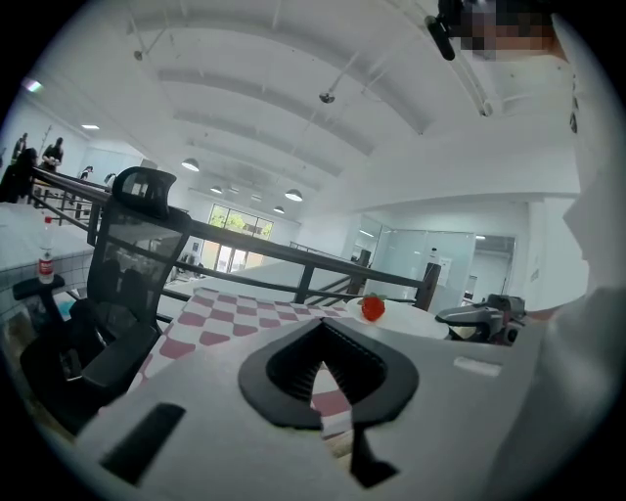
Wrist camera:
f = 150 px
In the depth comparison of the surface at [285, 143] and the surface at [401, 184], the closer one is the surface at [401, 184].
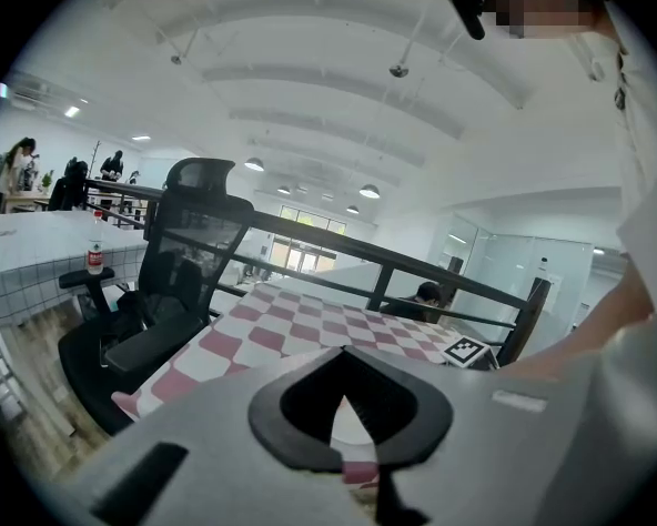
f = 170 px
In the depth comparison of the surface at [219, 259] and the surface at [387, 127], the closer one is the surface at [219, 259].
